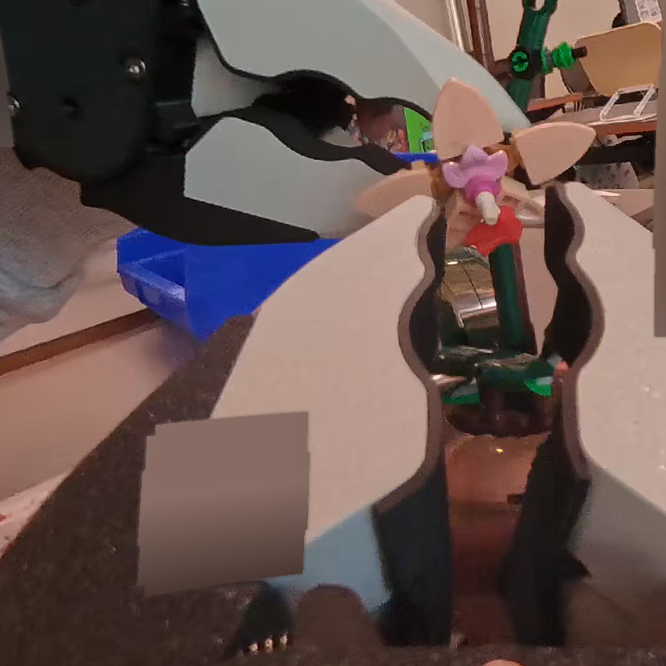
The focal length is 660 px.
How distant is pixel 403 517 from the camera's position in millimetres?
72

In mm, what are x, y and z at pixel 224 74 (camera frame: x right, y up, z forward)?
(-29, 75, 194)

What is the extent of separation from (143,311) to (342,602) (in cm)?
66.1

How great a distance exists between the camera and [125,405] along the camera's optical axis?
19.92 inches

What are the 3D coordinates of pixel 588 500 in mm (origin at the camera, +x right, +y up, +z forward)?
(27, -18, 67)

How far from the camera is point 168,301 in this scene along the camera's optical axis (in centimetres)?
55.8

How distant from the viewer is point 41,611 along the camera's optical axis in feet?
0.232

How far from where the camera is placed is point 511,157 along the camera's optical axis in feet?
0.483

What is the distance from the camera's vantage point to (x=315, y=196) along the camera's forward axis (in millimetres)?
183

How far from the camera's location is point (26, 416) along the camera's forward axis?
534 millimetres

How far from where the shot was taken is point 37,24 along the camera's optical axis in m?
0.191

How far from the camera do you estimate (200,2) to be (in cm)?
17.5

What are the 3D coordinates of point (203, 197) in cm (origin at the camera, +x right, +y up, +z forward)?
(-3.3, 4.0, 19.7)
